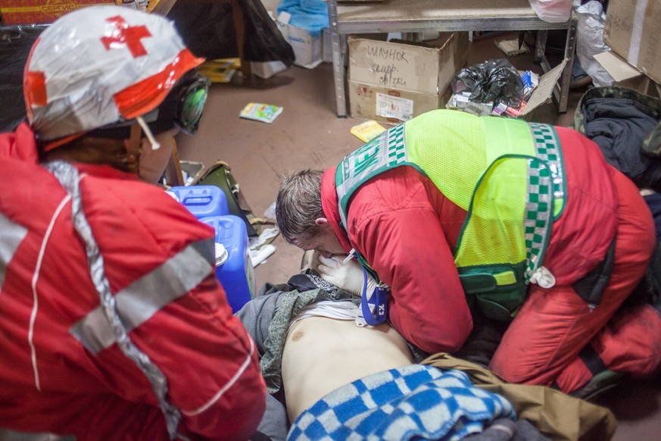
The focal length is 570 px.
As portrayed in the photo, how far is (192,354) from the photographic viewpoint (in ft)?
2.98

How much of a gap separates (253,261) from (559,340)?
124 centimetres

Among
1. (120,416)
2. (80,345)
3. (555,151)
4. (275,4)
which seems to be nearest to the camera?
(80,345)

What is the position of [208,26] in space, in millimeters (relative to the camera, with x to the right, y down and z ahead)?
(-749, -1189, 3477)

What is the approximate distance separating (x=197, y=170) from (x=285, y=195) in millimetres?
1260

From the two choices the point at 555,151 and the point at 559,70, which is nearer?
the point at 555,151

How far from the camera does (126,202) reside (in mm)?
853

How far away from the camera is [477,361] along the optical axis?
158 centimetres

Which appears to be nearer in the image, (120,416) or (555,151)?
(120,416)

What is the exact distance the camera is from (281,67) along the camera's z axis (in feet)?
12.1

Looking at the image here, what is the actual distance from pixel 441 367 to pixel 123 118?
0.95m

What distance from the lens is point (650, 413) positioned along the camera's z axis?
1.59 meters

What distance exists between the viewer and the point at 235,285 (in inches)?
73.3

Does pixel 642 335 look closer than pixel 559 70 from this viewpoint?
Yes

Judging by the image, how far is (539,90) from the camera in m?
2.80

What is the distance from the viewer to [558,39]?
3.52m

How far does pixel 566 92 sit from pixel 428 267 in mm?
2001

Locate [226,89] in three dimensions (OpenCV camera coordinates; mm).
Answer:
(-656, -830, 3574)

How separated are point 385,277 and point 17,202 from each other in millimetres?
882

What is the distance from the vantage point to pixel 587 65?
2955mm

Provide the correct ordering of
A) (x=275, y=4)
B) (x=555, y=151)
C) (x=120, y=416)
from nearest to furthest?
1. (x=120, y=416)
2. (x=555, y=151)
3. (x=275, y=4)

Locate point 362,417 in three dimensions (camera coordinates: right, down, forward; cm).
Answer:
(7, 42, 121)

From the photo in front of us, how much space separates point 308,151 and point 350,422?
190cm
